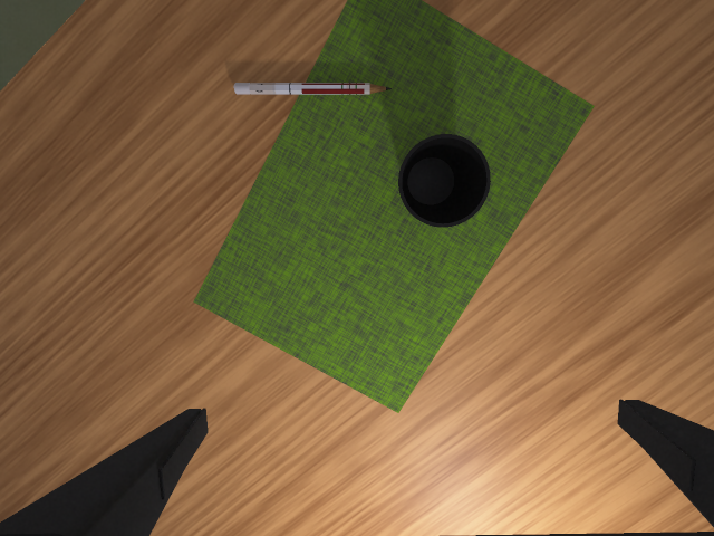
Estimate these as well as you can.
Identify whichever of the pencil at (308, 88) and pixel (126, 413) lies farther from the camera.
Pixel (126, 413).
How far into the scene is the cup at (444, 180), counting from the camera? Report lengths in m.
Approximately 0.443 meters.
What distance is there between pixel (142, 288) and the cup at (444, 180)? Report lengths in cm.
Approximately 33.0 centimeters.
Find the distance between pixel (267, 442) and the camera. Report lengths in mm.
Approximately 506 millimeters.
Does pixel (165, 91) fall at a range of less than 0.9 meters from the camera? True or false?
True.
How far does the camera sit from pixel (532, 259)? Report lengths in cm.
Approximately 45.9 centimeters.
